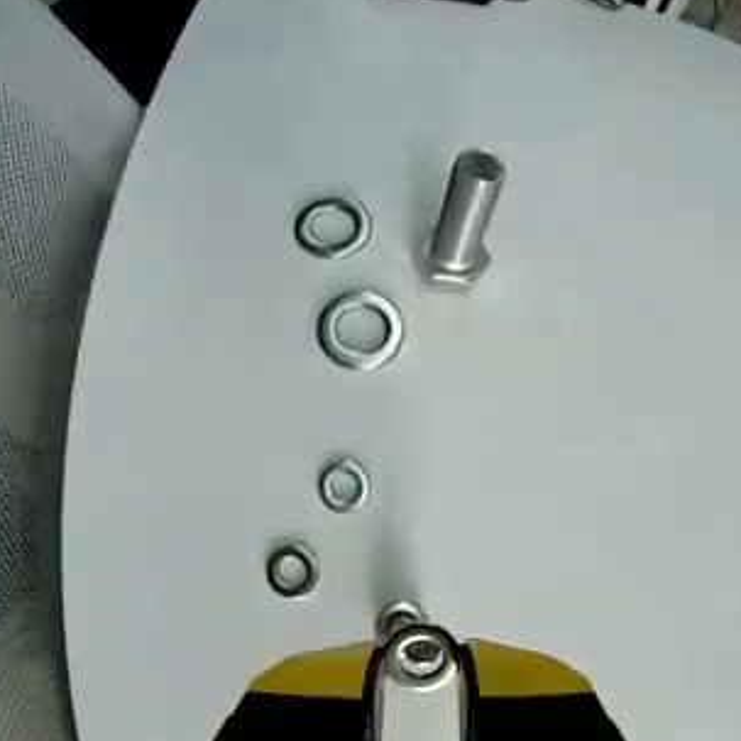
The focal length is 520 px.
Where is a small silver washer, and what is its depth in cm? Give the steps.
Location: (365, 360)
Opposite edges: (319, 331), (402, 331)
Size in the image = 402 - 319 = 83 px
Real size ≈ 3.5 cm
Distance = focal length · real size / size in the image = 520 · 3.5 / 83 = 21.9 cm
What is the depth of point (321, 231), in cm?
23.0
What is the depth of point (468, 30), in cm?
30.0
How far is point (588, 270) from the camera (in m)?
0.24
